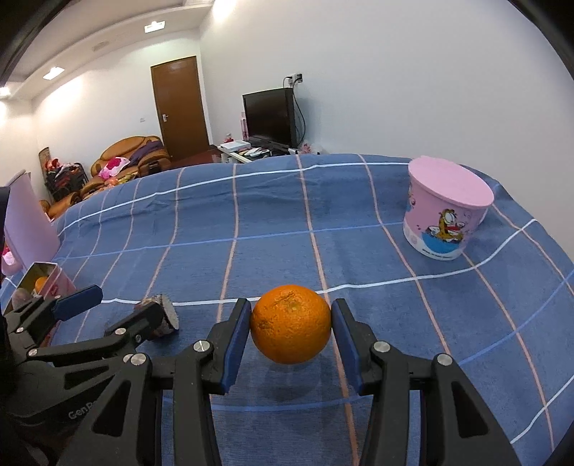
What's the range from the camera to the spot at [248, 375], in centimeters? approx. 12.8 cm
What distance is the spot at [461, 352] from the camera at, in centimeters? approx. 11.7 cm
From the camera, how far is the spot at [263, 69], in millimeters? approx. 1470 mm
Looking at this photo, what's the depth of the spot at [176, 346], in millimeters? approx. 147 mm
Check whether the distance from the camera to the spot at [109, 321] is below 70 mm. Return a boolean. false
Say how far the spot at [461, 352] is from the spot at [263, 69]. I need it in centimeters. approx. 216.9 cm
